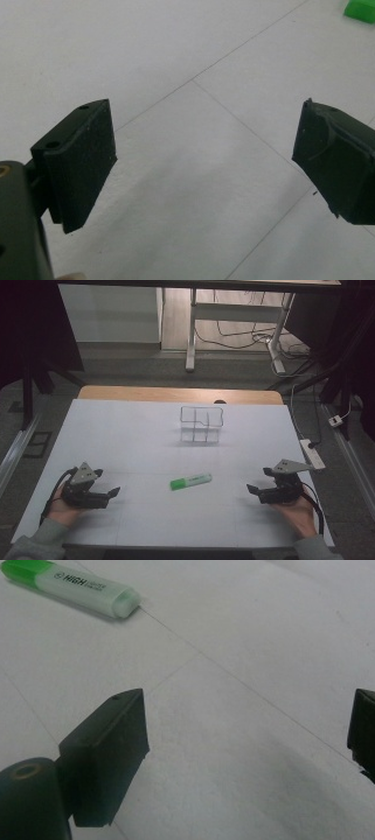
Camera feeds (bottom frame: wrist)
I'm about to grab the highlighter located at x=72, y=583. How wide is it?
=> Approx. 0.022m.
